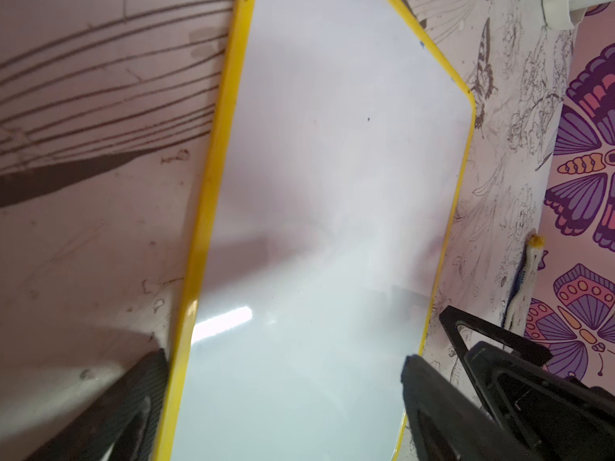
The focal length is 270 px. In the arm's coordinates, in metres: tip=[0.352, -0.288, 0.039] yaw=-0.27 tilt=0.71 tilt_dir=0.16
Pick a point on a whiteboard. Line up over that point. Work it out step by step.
Whiteboard: pixel (351, 125)
Going straight down, the gripper lands at: (248, 334)
Error right in the picture: about 0.057 m
Error up in the picture: about 0.083 m
Picture right, in the arm's axes = (cos(yaw), sin(yaw)) = (cos(-0.27), sin(-0.27)) = (0.964, -0.267)
Picture up, in the arm's axes = (-sin(yaw), cos(yaw)) = (0.267, 0.964)
Move = error right * picture right + error up * picture up = 0.057 * (0.964, -0.267) + 0.083 * (0.267, 0.964) = (0.077, 0.065) m
New position = tip + move = (0.352, -0.288) + (0.077, 0.065) = (0.429, -0.223) m
Length of the move = sqrt(0.077^2 + 0.065^2) = 0.101 m
Already lined up (within 0.02 m)? 0.101 >= 0.02, so no
